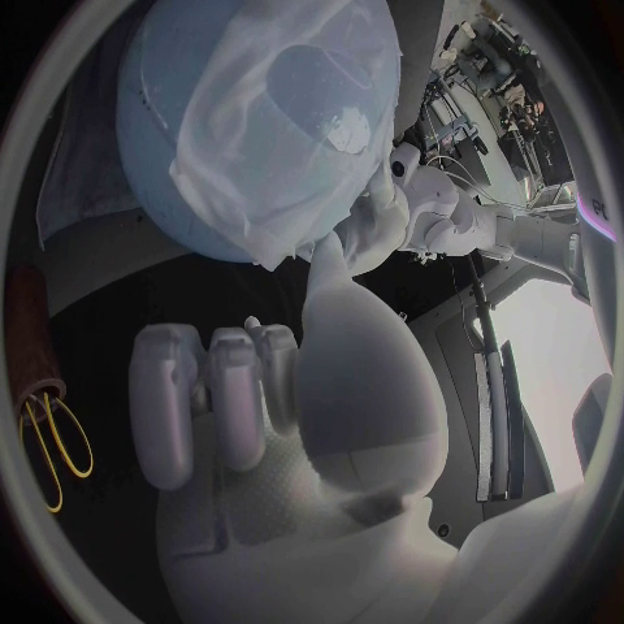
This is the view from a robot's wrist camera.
measured depth of pixel [438, 229] - 0.199 metres.
straight-line distance pixel [362, 265] to pixel [438, 229] - 0.127 metres.
depth at pixel [432, 177] - 0.180 metres.
range to pixel [404, 206] - 0.162 metres.
true distance pixel [362, 225] to pixel [404, 172] - 0.083 metres.
depth to pixel [404, 172] - 0.174 metres.
